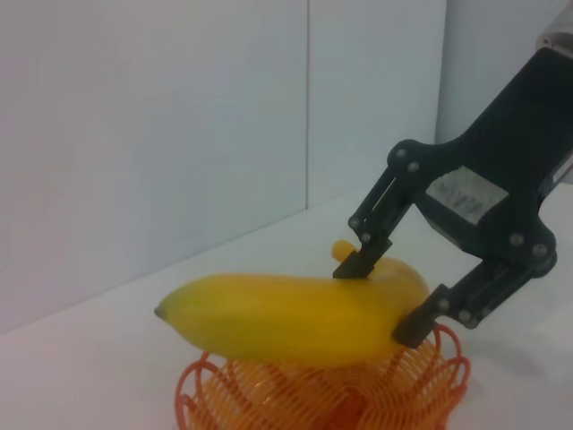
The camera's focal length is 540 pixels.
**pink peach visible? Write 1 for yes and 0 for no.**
0

**Compare the depth of the spot at pixel <189, 58> and the spot at pixel <406, 37>. Which is farther?**
the spot at pixel <406, 37>

**Point to the basket.**
<312, 399>

